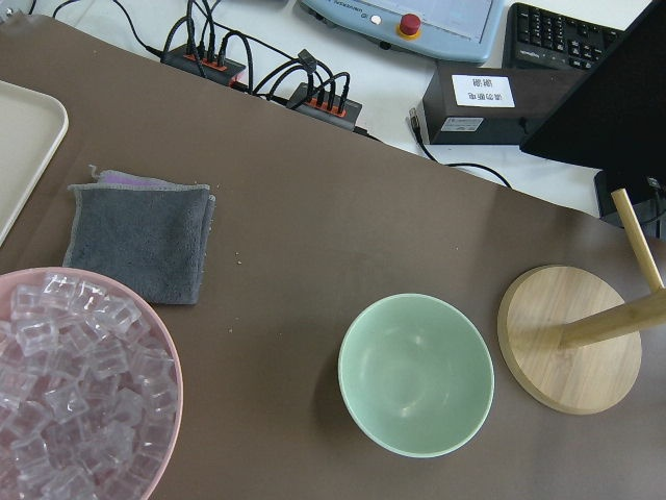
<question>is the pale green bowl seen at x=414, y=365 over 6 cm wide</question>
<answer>yep</answer>
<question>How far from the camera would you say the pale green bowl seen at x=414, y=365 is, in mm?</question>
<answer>The pale green bowl seen at x=414, y=365 sits about 449 mm away.</answer>
